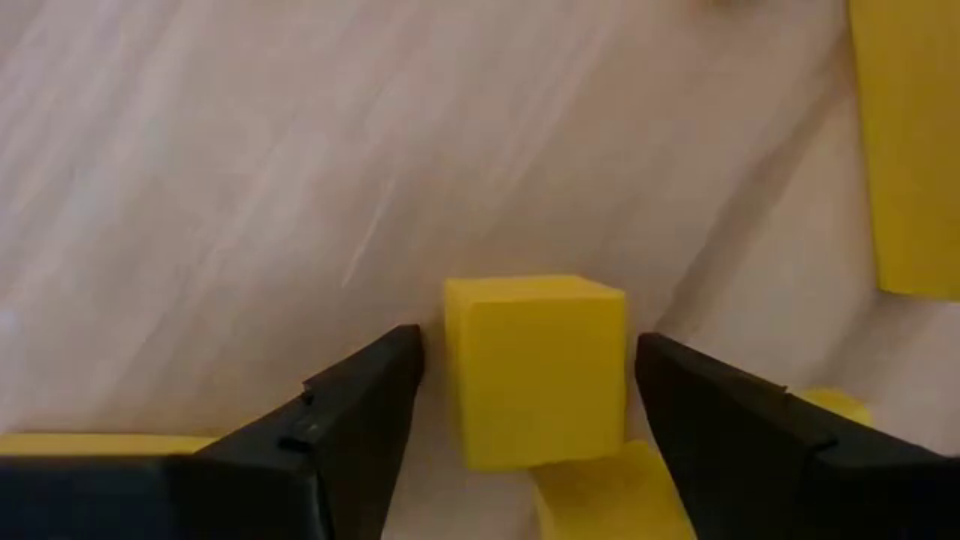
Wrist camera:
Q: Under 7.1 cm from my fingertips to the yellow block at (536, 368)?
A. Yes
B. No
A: A
